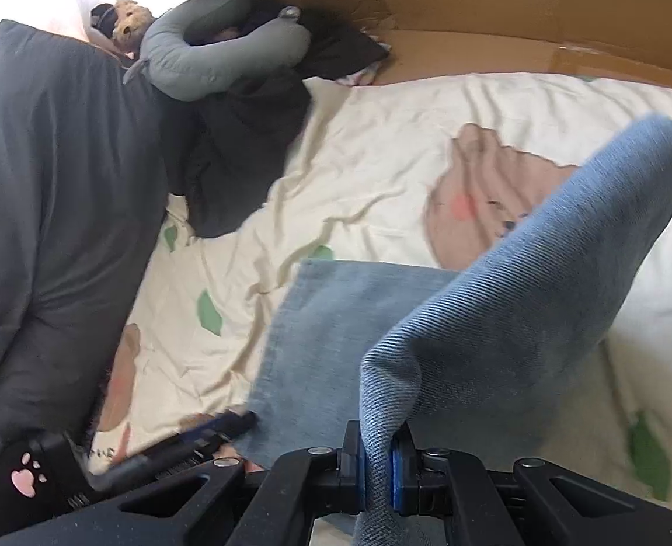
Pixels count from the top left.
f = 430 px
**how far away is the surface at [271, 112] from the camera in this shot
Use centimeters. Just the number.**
58.1

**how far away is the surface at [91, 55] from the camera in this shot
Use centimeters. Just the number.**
60.1

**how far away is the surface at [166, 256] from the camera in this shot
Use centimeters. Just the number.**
71.4

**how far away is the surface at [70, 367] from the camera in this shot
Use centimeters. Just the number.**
66.0

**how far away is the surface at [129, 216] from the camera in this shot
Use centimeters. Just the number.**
69.7

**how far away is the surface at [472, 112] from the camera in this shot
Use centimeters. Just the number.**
48.9

